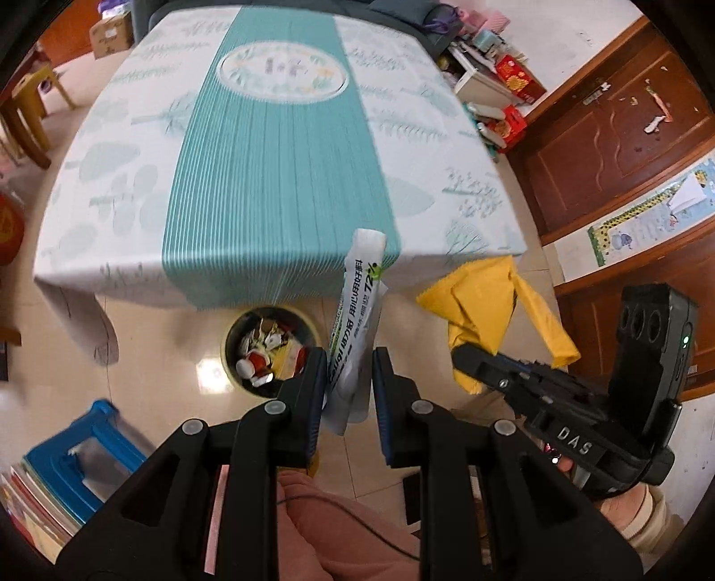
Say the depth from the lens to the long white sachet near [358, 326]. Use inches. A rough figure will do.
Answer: approximately 4 in
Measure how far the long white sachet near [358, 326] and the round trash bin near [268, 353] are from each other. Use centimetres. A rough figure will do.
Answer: approximately 67 cm
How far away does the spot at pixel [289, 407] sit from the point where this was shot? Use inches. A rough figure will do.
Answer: approximately 3 in
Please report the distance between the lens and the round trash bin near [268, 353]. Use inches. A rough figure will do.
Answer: approximately 28 in
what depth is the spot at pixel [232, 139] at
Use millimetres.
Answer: approximately 240 mm
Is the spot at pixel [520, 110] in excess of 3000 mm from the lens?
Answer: no
